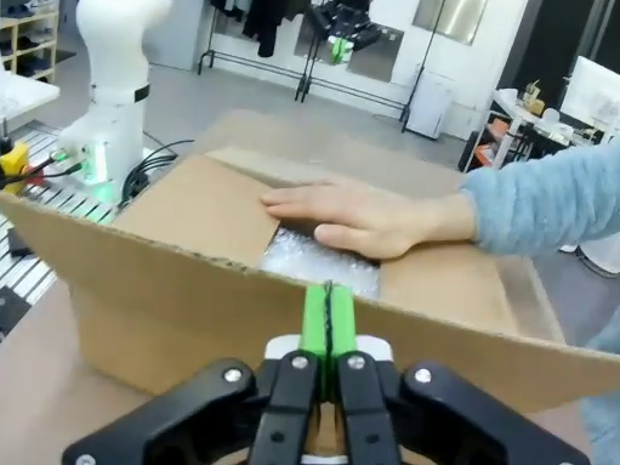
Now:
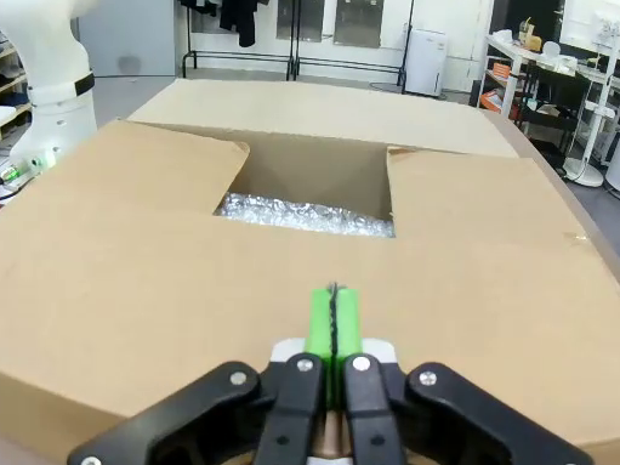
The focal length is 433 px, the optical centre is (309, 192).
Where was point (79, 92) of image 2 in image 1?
[136, 100]
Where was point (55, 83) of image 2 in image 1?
[118, 88]
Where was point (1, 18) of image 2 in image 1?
[86, 26]
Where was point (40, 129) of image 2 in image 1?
[95, 123]
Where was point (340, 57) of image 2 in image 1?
[350, 84]
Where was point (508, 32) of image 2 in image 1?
[515, 91]
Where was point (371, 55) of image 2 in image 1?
[380, 88]
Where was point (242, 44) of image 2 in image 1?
[260, 53]
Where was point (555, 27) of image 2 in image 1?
[560, 92]
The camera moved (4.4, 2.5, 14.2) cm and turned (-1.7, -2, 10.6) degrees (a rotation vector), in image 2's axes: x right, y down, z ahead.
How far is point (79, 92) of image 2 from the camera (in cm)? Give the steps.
Same point in image 1: (136, 100)
Lens distortion: too large to triangulate
Depth by eye: about 61.0 cm
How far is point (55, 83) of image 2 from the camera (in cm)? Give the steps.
Same point in image 1: (118, 88)
Lens distortion: too large to triangulate
Depth by eye: about 57.4 cm
